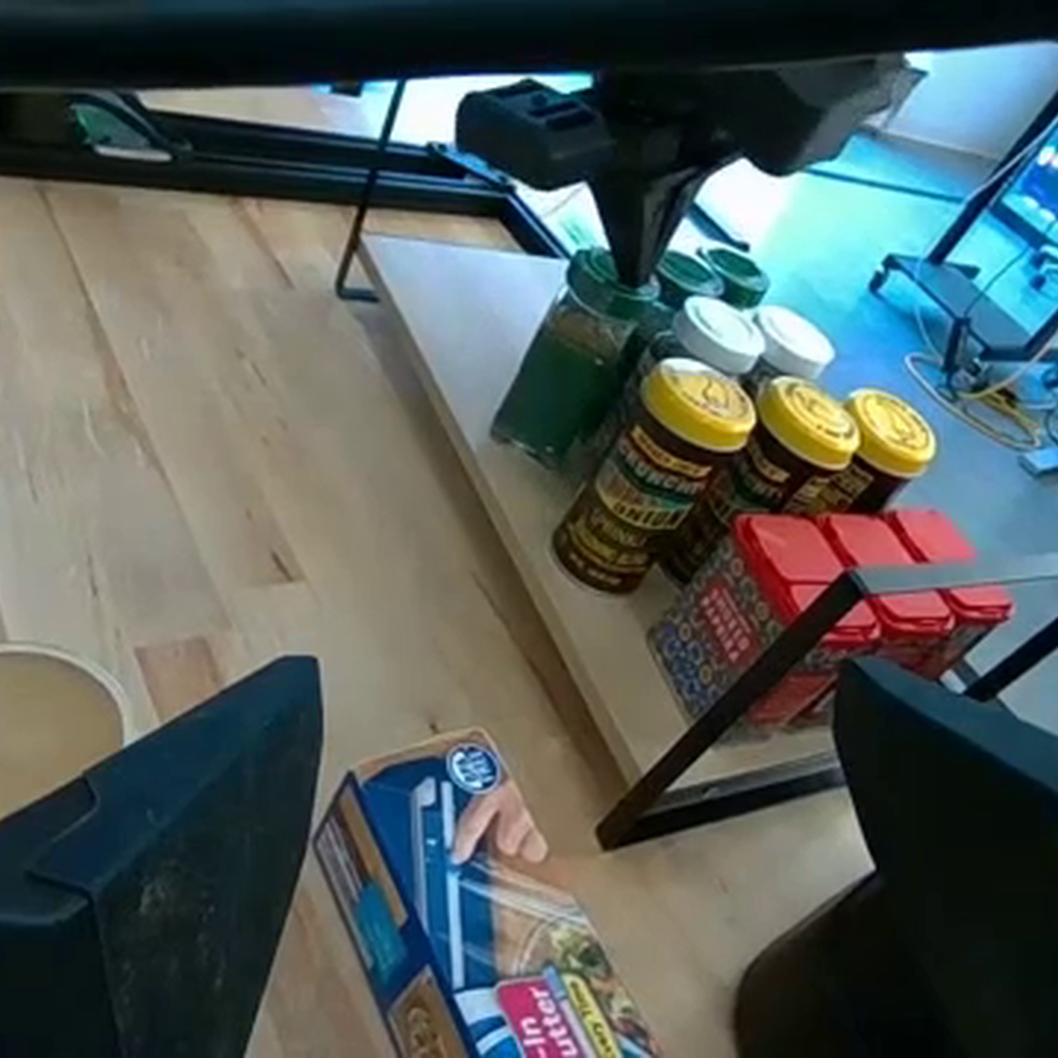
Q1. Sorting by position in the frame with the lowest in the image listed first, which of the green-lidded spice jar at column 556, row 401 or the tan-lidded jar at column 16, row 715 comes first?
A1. the tan-lidded jar

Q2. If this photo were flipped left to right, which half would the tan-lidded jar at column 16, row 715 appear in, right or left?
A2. right

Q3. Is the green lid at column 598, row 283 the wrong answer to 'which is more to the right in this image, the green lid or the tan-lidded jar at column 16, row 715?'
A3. no

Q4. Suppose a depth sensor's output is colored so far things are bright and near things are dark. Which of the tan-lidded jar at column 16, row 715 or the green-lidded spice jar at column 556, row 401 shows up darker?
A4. the tan-lidded jar

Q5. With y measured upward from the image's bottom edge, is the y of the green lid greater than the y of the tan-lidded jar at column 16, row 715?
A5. yes

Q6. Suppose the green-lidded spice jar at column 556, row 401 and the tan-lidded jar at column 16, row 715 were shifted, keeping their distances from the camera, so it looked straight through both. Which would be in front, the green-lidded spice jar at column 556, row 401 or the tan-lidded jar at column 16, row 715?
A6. the tan-lidded jar

